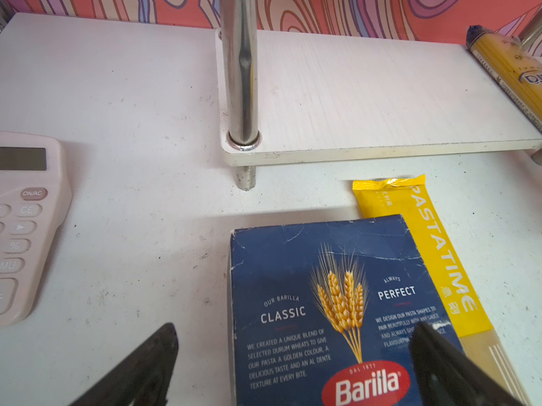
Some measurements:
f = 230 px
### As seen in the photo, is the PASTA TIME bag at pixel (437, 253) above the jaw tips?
yes

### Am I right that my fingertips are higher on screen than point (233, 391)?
yes

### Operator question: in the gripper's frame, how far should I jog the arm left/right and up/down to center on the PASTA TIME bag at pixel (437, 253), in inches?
right: 5.5 in and down: 2.0 in

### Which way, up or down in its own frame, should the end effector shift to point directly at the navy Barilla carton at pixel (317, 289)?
down

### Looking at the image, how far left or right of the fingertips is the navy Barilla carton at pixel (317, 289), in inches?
right: 0.7 in

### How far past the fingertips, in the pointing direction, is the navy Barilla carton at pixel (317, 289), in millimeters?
53 mm

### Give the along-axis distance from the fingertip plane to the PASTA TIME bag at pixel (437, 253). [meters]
0.117 m

